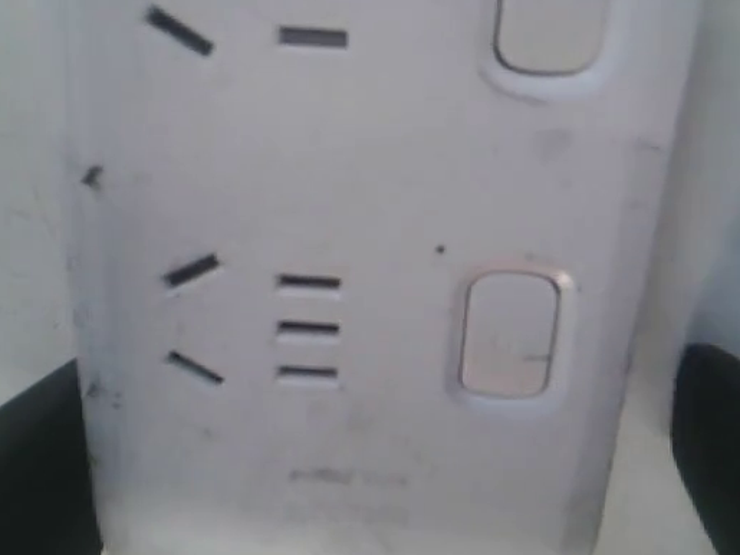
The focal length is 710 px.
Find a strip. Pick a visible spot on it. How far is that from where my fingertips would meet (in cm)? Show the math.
Where the fingertips would meet: pixel (408, 395), depth ≈ 12.0 cm
Strip: pixel (359, 168), depth ≈ 7.8 cm
Forward = object depth − fingertip depth = 7.8 − 12.0 = -4.2 cm
Right of the fingertips ≈ -0.6 cm
Down from the fingertips ≈ -3.6 cm
Straight-line distance = √(forward² + right² + down²) = √((-4.2)² + (-0.6)² + (-3.6)²) = 5.6 cm
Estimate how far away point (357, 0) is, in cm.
7.2
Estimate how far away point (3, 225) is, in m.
0.12
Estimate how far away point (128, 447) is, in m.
0.09
